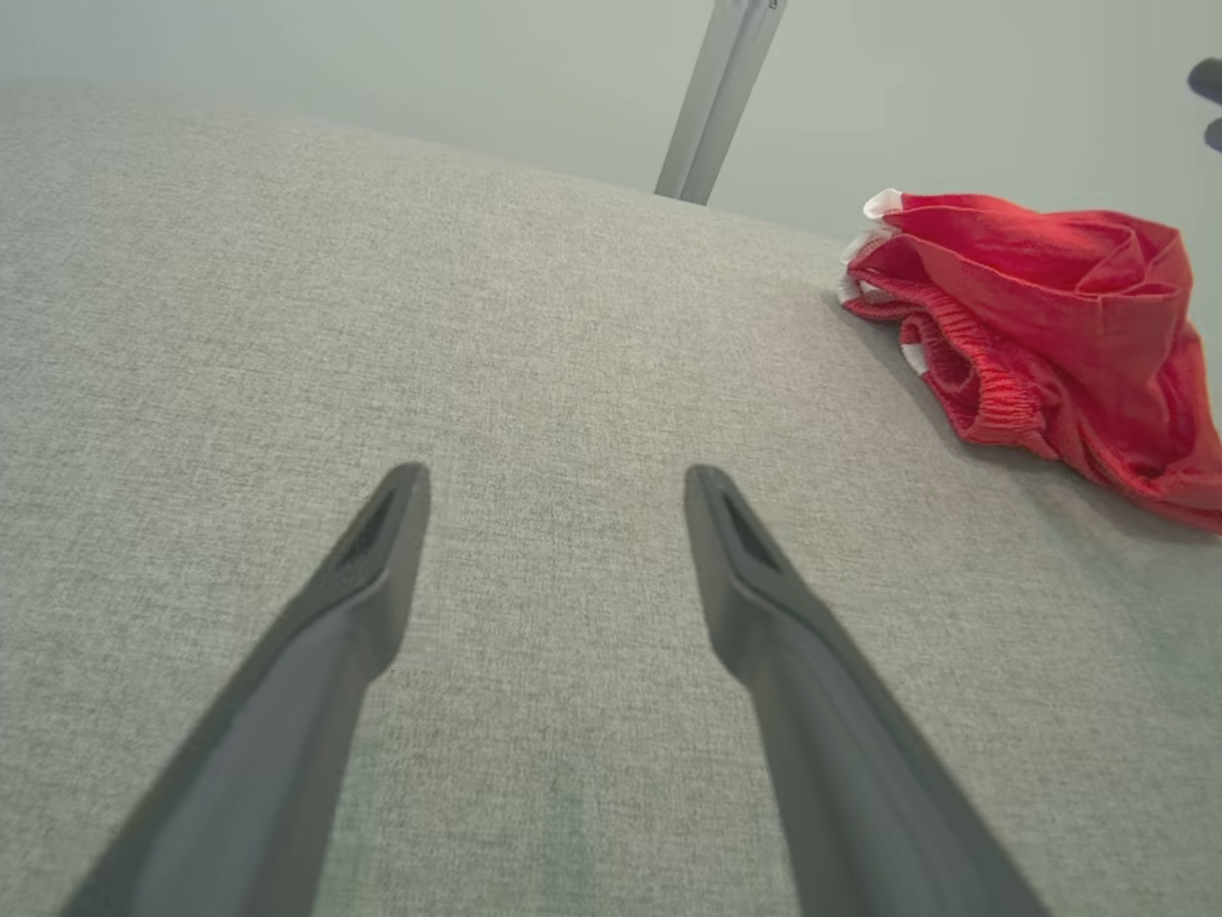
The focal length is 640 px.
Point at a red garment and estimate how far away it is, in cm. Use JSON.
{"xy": [1035, 298], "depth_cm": 24.2}
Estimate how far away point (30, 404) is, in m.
0.18
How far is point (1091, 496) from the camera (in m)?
0.26
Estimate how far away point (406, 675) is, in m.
0.15
